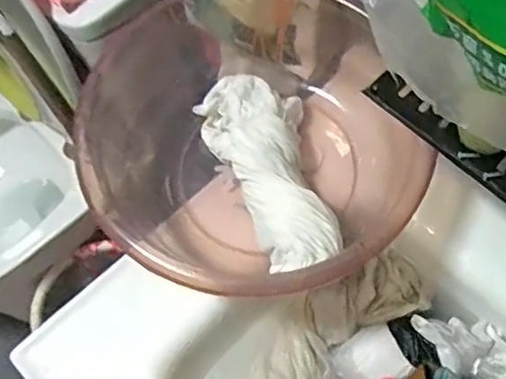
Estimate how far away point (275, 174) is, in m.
0.592
